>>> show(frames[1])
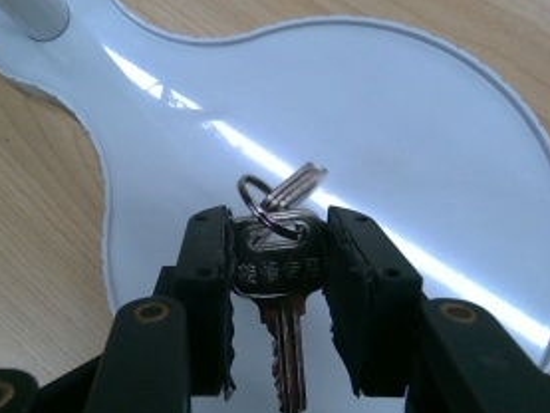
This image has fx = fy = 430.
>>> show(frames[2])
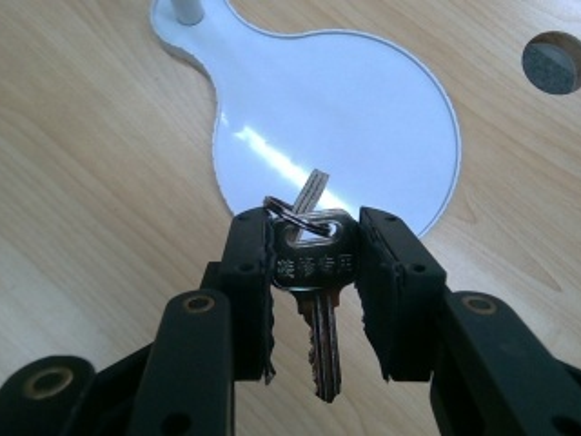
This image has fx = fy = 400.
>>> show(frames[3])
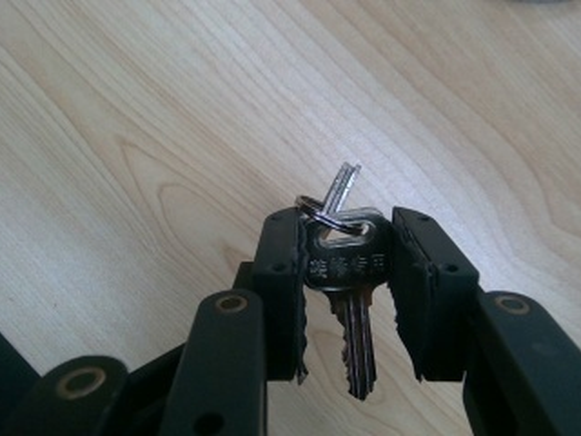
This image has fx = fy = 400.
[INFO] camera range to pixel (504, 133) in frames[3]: 18.8 cm
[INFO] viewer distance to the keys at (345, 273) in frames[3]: 10.4 cm
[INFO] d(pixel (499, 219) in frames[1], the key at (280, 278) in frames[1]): 9.5 cm
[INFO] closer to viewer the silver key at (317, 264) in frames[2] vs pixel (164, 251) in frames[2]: The silver key at (317, 264) in frames[2]
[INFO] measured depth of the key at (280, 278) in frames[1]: 10.7 cm
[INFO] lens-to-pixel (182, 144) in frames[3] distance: 19.2 cm
